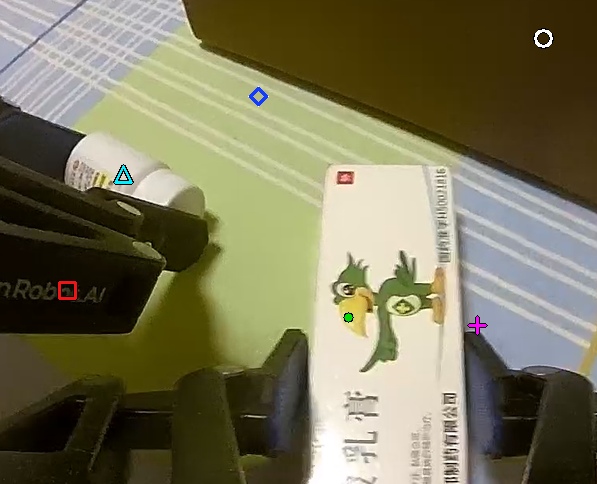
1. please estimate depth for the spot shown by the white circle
~0.143 m.
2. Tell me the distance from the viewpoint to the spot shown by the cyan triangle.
~0.185 m.
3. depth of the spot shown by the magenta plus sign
~0.172 m.
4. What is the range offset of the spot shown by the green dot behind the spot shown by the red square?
~0.035 m.
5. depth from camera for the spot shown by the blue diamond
~0.231 m.
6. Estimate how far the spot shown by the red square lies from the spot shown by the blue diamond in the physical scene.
~0.149 m.
